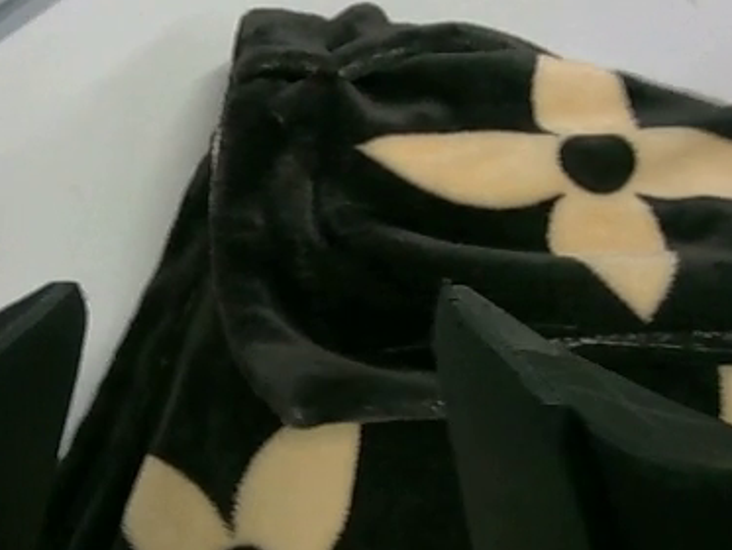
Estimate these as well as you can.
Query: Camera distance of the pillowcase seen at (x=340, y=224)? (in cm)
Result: 33.4 centimeters
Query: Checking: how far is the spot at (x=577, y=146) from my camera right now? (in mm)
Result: 353 millimeters
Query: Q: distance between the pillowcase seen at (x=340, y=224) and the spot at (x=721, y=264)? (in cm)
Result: 15.4 centimeters
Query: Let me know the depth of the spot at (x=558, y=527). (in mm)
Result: 88 millimeters
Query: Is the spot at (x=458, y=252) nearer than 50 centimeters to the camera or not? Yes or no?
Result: Yes
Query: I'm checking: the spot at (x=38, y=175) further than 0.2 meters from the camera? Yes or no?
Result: Yes
